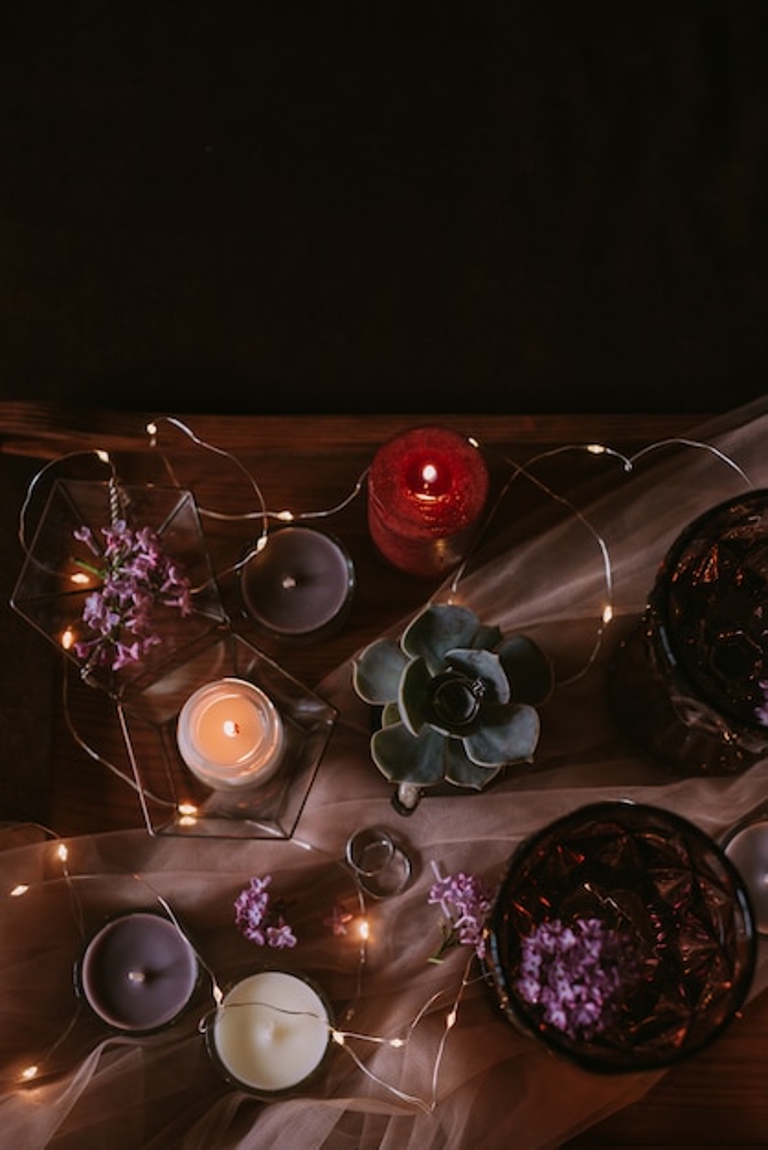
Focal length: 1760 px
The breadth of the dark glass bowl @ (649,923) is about 85 mm.
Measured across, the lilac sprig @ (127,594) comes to 43 mm.
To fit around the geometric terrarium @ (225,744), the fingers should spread 73 mm.
